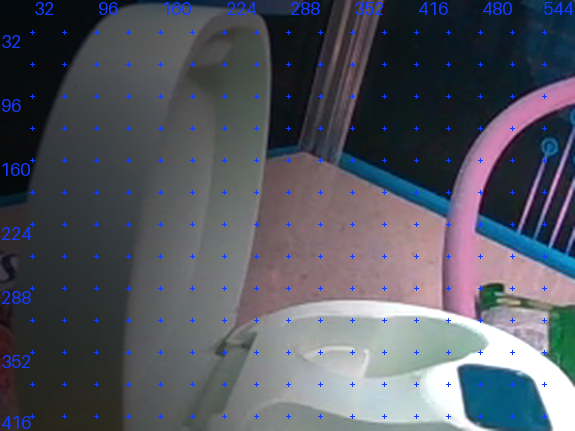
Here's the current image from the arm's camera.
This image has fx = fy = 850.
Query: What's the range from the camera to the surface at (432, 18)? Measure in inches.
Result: Roughly 34.9 inches
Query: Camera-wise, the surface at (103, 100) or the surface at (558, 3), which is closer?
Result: The surface at (103, 100)
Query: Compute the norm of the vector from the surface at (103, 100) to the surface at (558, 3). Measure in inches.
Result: Roughly 32.2 inches
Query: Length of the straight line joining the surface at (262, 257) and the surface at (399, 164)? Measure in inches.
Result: Roughly 13.1 inches
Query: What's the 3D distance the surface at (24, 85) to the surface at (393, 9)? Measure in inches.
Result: Roughly 16.5 inches
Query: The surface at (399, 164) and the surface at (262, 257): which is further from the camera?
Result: The surface at (399, 164)
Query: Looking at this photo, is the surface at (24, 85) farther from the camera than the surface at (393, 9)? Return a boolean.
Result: False
